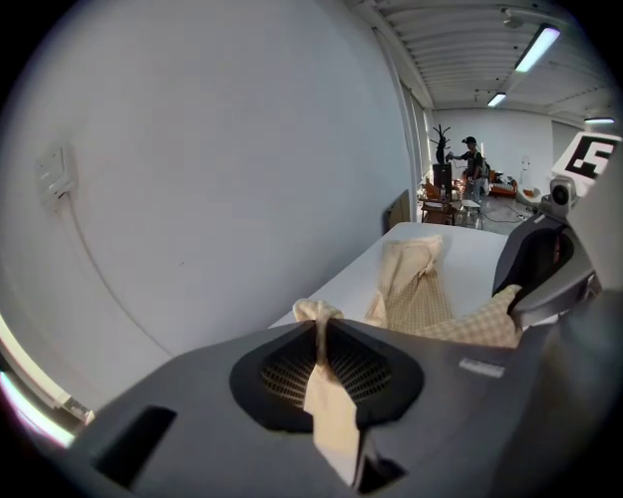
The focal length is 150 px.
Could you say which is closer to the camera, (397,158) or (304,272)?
(304,272)

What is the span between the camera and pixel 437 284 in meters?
0.254

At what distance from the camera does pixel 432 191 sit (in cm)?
185.4

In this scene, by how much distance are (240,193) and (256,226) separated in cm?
8.2

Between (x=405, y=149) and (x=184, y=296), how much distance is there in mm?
1616

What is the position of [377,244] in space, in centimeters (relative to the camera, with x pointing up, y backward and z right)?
(1.5, -48.3, 22.2)

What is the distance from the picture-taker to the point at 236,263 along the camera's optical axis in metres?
0.319

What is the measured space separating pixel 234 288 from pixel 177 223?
0.183 m

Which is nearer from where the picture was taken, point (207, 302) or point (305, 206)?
point (207, 302)

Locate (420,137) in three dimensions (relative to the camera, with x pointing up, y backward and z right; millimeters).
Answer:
(2108, -2066, 2036)

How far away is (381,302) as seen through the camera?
0.276 meters

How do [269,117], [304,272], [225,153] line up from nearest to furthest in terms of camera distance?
[225,153], [269,117], [304,272]

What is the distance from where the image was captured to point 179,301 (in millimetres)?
246

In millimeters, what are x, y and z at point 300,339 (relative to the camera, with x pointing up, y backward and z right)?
(-61, -92, -8)

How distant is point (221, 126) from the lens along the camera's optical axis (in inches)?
9.37

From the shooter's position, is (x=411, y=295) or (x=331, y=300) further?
(x=331, y=300)

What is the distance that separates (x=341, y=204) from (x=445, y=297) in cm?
42.3

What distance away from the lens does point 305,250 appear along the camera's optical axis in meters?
0.443

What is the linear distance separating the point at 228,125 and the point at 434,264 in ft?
1.848

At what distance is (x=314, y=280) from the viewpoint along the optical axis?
48.4 centimetres

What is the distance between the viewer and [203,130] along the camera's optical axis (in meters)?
0.218

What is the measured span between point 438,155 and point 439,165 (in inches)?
9.23

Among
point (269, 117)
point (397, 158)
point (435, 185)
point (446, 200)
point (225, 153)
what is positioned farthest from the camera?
point (435, 185)
